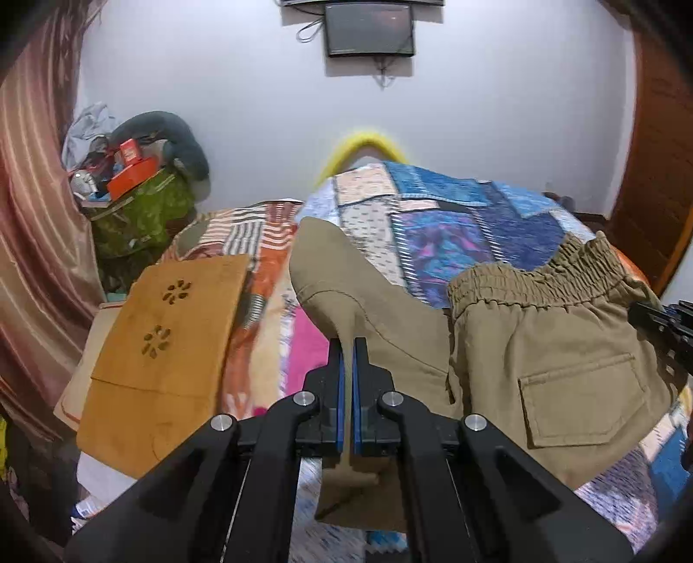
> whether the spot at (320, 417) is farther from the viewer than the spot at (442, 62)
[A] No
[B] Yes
A
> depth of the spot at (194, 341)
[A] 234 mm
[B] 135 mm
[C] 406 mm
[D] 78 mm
C
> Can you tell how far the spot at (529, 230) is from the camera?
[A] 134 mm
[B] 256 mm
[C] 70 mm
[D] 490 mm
D
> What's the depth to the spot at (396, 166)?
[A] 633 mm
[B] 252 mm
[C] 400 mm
A
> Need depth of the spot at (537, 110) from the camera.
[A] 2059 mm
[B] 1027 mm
B
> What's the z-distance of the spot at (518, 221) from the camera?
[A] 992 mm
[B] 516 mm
B
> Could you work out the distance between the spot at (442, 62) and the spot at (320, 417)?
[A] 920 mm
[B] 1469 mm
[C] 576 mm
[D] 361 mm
B
